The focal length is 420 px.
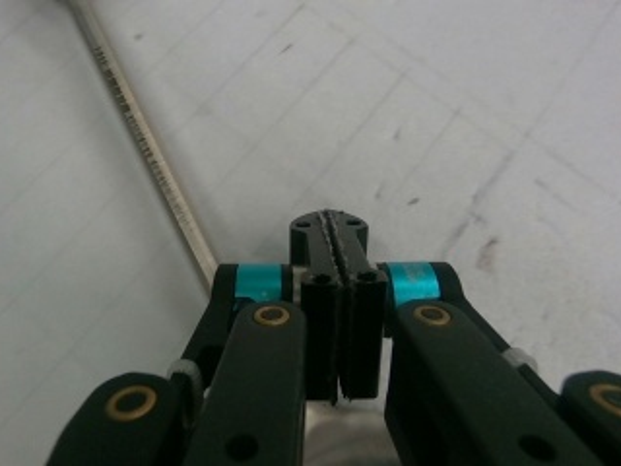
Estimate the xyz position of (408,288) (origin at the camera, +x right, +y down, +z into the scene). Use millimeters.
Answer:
(19, 11, 83)

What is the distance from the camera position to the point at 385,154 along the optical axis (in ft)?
0.410

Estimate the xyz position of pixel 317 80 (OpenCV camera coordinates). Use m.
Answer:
(0.002, -0.046, 0.128)

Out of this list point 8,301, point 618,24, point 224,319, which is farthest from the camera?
point 618,24

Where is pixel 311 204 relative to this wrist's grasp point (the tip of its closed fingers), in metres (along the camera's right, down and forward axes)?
(-0.001, -0.014, 0.006)

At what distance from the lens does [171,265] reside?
109 millimetres

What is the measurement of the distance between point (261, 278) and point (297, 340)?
0.072ft

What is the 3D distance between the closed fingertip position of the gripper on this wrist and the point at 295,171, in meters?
0.025

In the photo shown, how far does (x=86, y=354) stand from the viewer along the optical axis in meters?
0.101

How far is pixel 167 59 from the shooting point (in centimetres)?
12.3

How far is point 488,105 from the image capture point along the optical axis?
134 mm

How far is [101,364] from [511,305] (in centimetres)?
10.9

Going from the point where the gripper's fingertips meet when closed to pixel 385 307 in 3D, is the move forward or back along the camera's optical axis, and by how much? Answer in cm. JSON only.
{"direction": "back", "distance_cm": 3.3}

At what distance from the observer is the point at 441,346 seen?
6.5 cm

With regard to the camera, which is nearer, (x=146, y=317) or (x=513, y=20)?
(x=146, y=317)

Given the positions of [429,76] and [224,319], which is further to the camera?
[429,76]

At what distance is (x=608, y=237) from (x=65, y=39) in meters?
0.170

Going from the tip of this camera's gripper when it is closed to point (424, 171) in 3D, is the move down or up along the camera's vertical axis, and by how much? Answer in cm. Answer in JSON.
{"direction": "up", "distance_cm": 2.4}

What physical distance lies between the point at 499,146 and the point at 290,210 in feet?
0.220

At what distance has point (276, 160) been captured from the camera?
12.0cm

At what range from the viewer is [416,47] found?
0.444ft

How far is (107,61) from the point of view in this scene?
4.72 inches

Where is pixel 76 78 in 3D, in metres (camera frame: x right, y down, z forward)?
(-0.068, -0.045, 0.117)

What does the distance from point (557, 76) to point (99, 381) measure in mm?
162

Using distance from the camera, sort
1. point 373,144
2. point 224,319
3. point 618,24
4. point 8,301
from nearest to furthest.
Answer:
point 224,319 → point 8,301 → point 373,144 → point 618,24

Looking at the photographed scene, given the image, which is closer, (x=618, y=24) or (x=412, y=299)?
(x=412, y=299)

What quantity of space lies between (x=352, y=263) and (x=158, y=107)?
0.250ft
